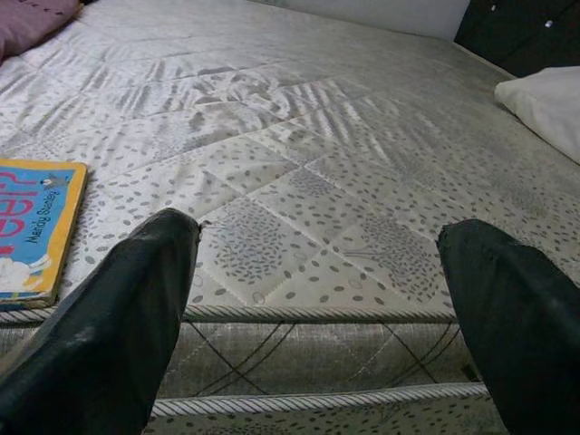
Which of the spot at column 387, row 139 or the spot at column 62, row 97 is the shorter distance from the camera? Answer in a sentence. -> That would be the spot at column 62, row 97.
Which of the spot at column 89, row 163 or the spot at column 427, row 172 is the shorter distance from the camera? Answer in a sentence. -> That would be the spot at column 89, row 163.
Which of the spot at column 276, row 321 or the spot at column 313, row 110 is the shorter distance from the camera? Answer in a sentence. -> That would be the spot at column 276, row 321.
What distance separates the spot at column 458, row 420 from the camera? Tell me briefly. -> Roughly 14.1 inches.
